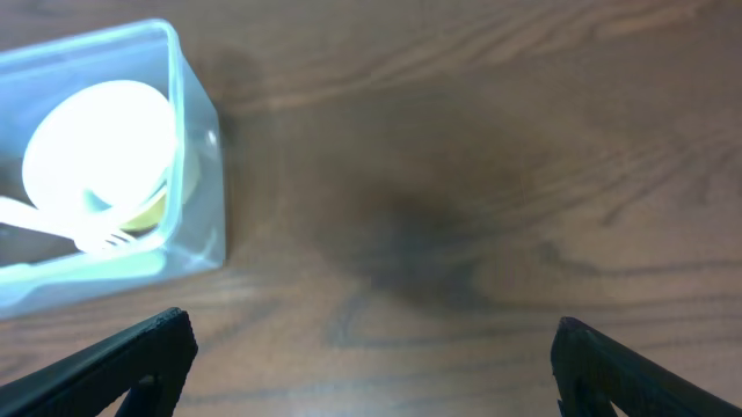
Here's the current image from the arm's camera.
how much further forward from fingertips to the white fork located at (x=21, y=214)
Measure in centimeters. about 23.3 centimeters
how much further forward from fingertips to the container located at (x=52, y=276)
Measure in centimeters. about 12.2 centimeters
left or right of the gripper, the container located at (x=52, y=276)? left
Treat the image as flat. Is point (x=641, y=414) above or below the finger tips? below
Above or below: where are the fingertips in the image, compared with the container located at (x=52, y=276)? below
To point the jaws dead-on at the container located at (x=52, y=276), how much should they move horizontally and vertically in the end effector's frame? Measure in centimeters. left: 19.9 centimeters and down: 6.6 centimeters
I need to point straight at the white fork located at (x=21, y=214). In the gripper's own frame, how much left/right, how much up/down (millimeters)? left: 319 millimeters and down: 77 millimeters
